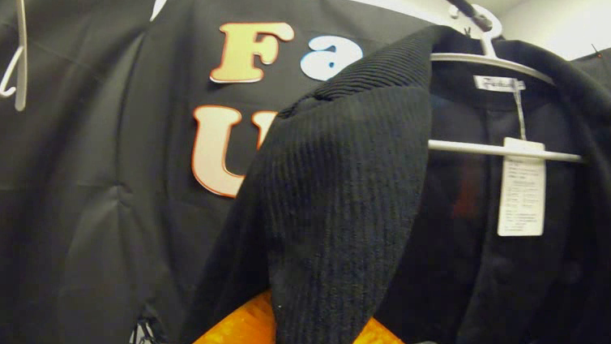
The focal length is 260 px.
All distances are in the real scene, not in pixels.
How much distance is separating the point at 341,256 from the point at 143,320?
3.199 ft

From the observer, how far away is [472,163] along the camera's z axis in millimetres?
177

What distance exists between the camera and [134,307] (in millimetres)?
654

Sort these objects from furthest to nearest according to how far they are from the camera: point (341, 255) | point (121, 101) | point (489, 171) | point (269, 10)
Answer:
point (269, 10), point (121, 101), point (489, 171), point (341, 255)

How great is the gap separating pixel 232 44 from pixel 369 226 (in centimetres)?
92.9

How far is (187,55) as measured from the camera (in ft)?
2.60

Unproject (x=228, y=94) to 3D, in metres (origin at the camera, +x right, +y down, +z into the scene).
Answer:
(-0.252, -0.289, 0.794)

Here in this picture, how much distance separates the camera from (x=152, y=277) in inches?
29.18

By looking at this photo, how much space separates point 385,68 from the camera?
123mm

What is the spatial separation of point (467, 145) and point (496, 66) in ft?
0.34

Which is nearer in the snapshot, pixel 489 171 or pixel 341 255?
pixel 341 255

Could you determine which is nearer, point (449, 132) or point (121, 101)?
point (449, 132)

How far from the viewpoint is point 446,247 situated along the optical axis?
7.18 inches

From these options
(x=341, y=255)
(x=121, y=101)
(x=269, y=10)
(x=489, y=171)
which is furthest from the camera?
(x=269, y=10)

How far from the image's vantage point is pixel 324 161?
0.10m

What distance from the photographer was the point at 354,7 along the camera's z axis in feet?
2.94

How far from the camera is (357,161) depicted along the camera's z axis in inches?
3.86

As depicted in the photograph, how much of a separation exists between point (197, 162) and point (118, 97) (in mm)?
400

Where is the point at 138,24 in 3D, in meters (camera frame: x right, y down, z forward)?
(-0.640, -0.637, 0.683)

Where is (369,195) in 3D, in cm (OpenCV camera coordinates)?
(2.4, 1.0, 9.4)

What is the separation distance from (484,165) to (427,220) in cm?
6.9

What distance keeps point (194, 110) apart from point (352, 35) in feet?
2.21

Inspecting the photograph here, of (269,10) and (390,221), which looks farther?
(269,10)
